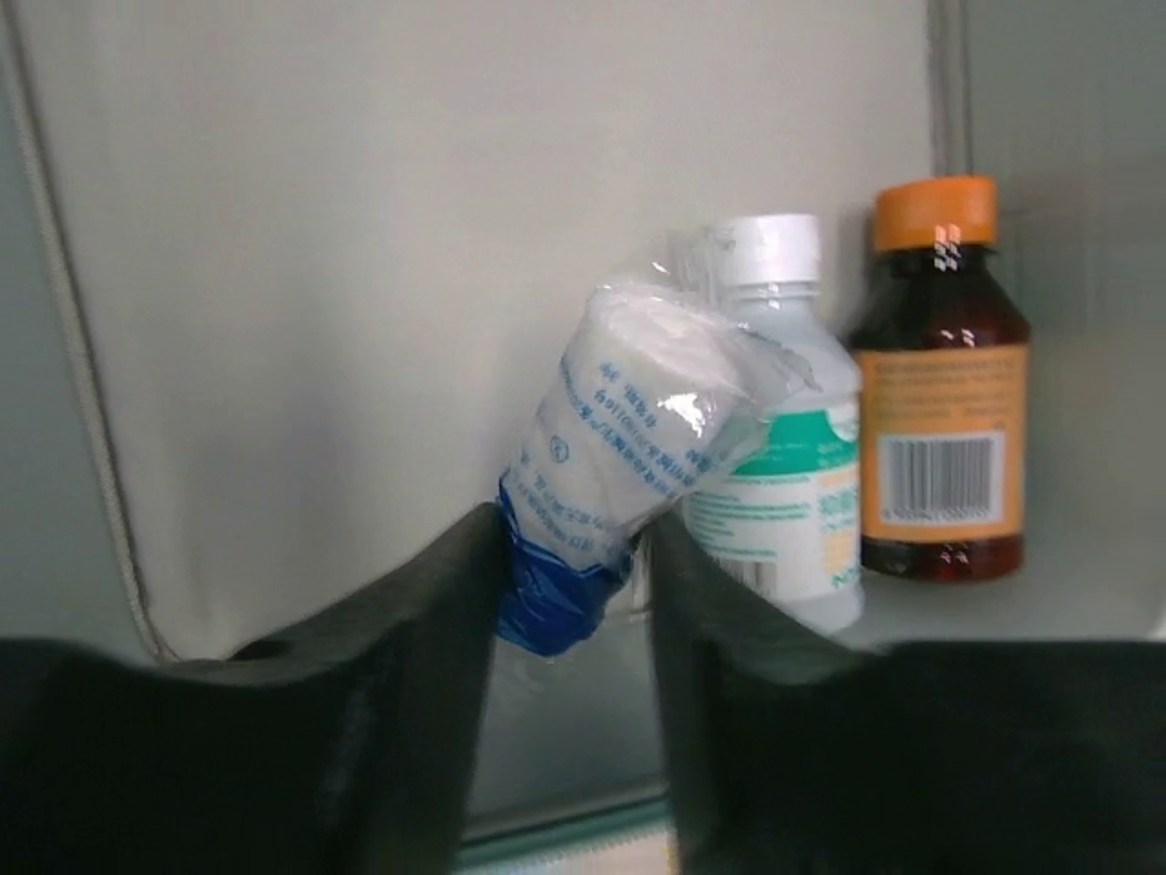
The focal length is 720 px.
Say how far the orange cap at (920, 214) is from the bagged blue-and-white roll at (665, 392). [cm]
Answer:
10.1 cm.
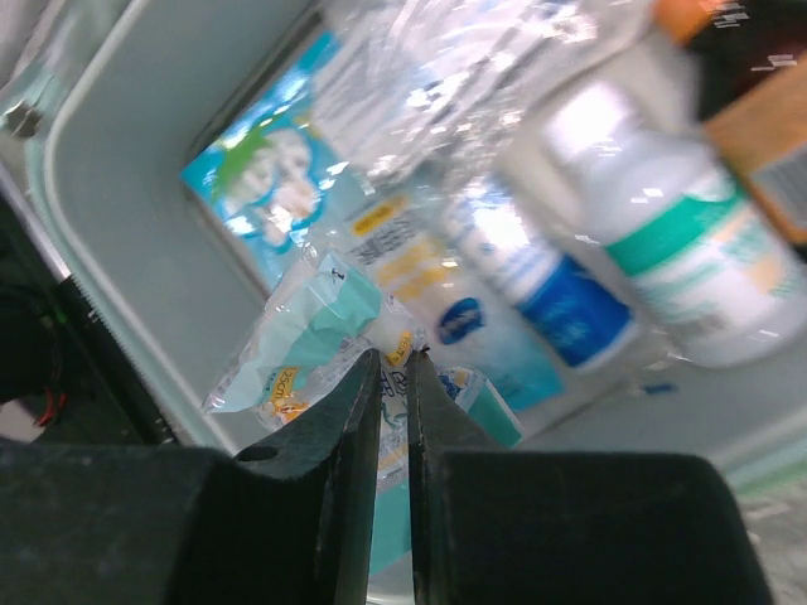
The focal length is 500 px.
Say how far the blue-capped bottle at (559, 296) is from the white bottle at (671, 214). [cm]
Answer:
4.6 cm.
